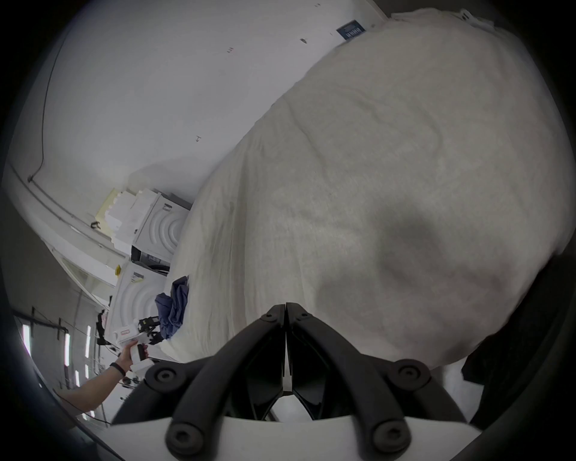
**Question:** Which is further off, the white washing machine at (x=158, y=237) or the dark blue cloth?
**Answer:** the white washing machine

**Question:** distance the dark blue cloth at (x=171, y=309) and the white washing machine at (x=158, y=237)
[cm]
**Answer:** 90.8 centimetres

